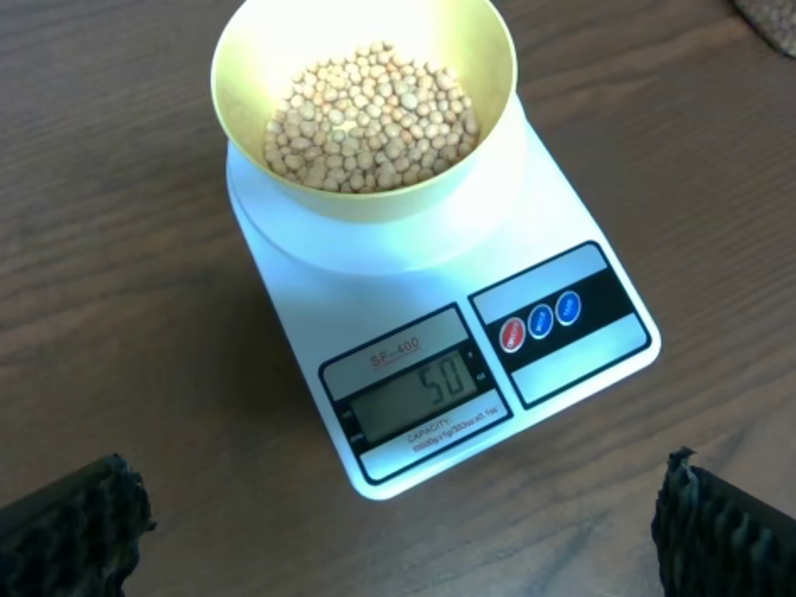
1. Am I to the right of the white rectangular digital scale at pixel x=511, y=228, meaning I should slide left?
Nope.
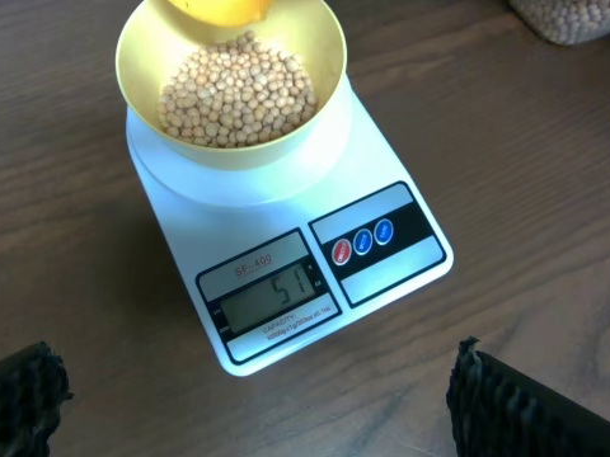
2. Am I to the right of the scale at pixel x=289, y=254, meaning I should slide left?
Nope.
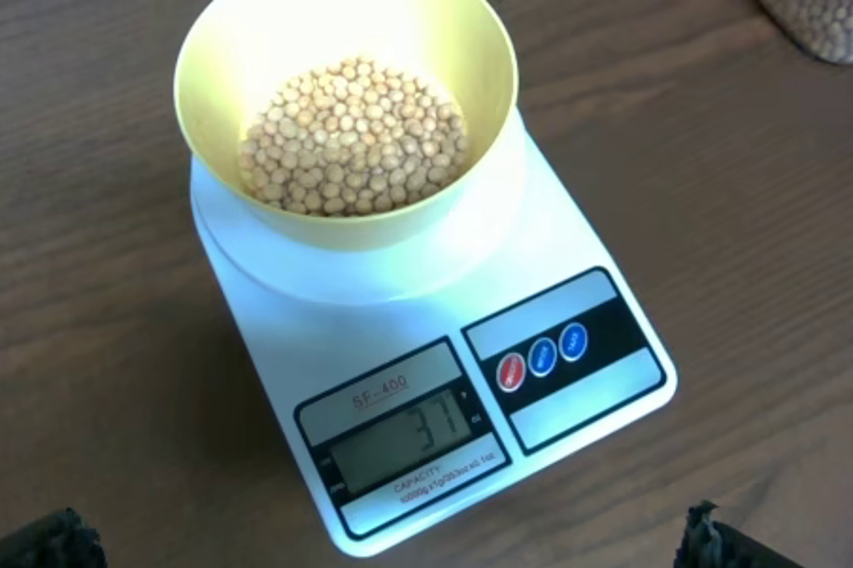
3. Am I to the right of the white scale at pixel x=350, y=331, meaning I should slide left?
Yep.
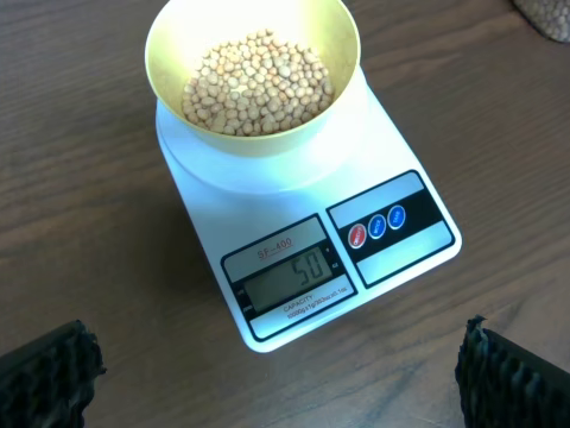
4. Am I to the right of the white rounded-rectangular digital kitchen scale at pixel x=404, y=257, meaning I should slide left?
Nope.
